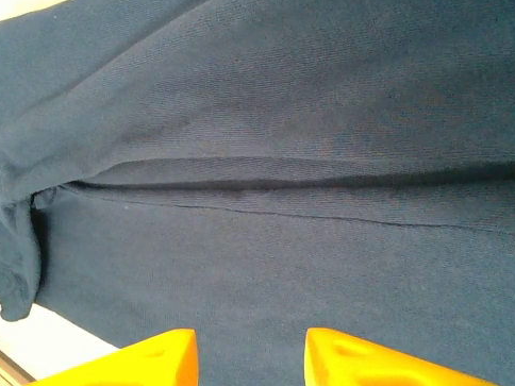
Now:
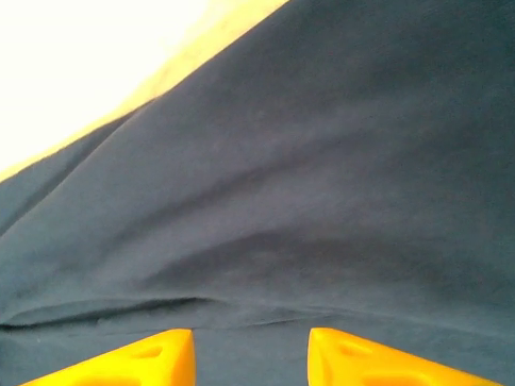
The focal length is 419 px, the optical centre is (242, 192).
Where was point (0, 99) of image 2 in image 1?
out of view
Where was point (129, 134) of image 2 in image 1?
out of view
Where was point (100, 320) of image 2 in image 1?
[236, 195]
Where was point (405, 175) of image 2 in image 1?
out of view
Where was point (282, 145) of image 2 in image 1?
out of view
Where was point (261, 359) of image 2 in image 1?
out of view
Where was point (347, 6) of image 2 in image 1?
out of view
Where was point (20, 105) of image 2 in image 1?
out of view
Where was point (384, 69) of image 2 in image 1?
out of view
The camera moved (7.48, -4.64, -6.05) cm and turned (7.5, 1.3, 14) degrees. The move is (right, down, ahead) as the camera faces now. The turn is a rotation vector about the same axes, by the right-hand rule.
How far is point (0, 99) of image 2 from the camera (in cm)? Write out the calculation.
In image 1: out of view, so can't triangulate
Depth by eye ≈ 21.1 cm
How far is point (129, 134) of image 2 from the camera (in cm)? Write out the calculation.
In image 1: out of view, so can't triangulate
Depth by eye ≈ 16.9 cm
